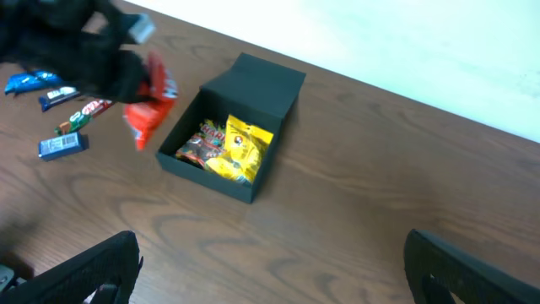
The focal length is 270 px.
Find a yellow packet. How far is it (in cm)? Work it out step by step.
Pixel: (237, 165)
Edges: (224, 144), (260, 161)
Span in pixels = sqrt((260 - 224)**2 + (161 - 144)**2) = 40 px
True span ~ 8.4 cm
Distance = focal length * true span / span in pixels = 270 * 8.4 / 40 = 56.7 cm
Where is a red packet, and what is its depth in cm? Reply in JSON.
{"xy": [145, 114], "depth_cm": 42.4}
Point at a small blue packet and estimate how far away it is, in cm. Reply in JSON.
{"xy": [66, 144], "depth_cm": 56.4}
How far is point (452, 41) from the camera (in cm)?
63.4
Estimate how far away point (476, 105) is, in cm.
72.8
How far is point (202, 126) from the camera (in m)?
0.641
